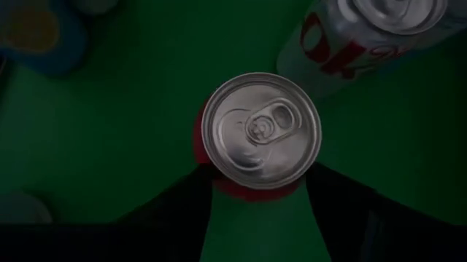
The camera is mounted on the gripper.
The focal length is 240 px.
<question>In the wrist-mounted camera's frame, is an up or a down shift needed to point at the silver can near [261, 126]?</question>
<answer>up</answer>
